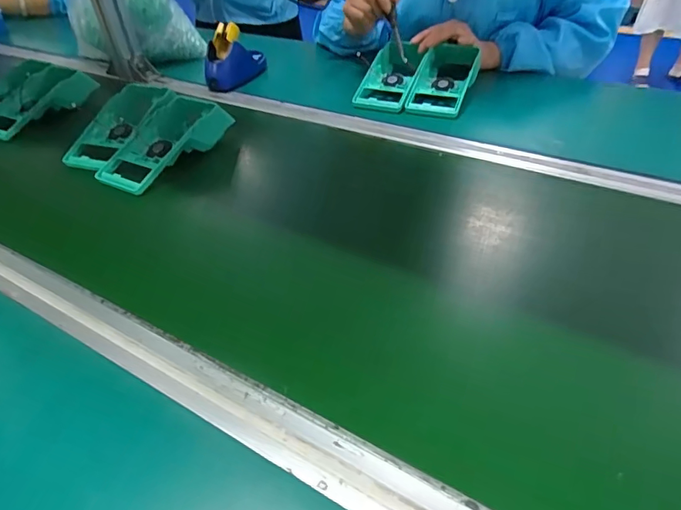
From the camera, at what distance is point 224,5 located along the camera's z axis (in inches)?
49.83

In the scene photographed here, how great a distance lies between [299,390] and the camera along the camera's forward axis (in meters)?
0.782

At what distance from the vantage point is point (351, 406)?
0.814 metres

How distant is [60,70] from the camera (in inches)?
31.99

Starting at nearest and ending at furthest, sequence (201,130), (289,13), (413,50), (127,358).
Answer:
(127,358) < (201,130) < (413,50) < (289,13)

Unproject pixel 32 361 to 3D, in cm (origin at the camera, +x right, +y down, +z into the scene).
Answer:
(-25.8, 8.9, 38.9)

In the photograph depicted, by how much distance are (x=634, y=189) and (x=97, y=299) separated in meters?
0.585

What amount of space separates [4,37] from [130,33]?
604 mm

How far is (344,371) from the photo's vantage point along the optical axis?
82.4cm

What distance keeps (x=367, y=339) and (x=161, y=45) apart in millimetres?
691

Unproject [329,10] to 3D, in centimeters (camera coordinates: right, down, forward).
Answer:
(-2.1, -47.1, 89.1)

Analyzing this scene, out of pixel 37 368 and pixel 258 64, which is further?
pixel 258 64

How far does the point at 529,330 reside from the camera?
91.6 cm

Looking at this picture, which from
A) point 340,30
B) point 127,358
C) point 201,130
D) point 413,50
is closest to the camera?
point 127,358

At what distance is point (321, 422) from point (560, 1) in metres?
0.848

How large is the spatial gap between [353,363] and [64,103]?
0.652 m

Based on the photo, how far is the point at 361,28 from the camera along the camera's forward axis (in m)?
0.782

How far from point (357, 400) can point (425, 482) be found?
21.48 inches

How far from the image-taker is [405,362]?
2.844 feet

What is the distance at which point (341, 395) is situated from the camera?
81.2 centimetres

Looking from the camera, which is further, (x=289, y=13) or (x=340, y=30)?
(x=289, y=13)

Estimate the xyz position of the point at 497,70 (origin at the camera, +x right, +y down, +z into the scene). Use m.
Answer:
(0.281, -0.331, 0.831)

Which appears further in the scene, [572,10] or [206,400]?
[572,10]
